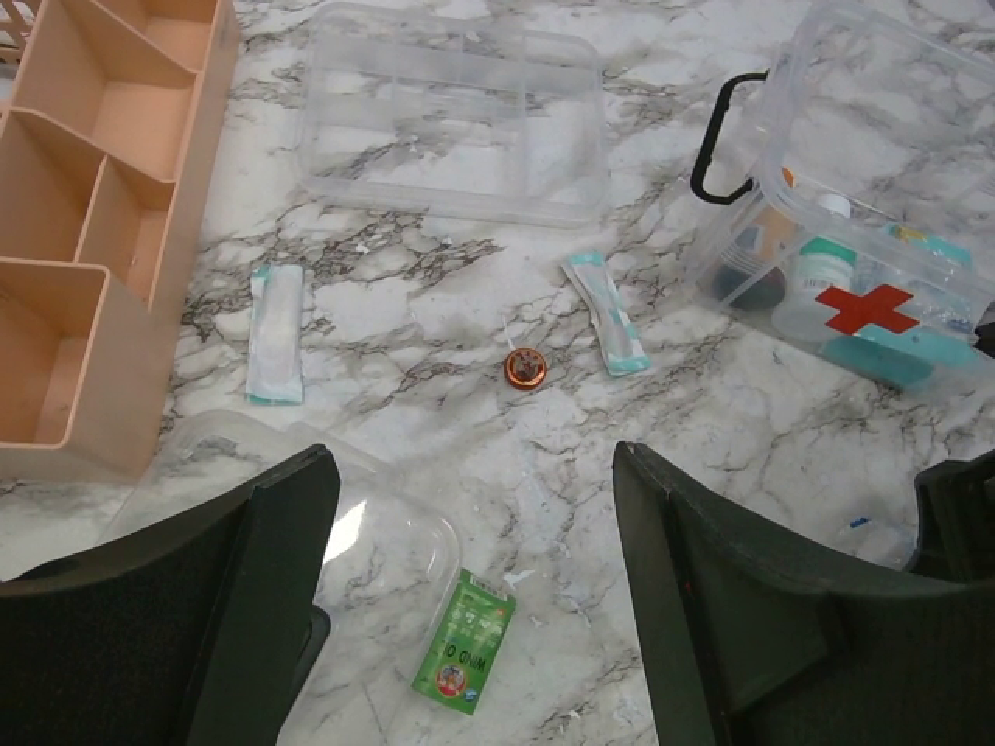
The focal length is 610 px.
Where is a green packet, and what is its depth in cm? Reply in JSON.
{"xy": [454, 672], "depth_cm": 30.1}
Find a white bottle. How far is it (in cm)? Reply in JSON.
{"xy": [824, 264], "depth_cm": 34.1}
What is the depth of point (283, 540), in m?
0.11
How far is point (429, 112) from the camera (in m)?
0.43
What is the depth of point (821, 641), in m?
0.05
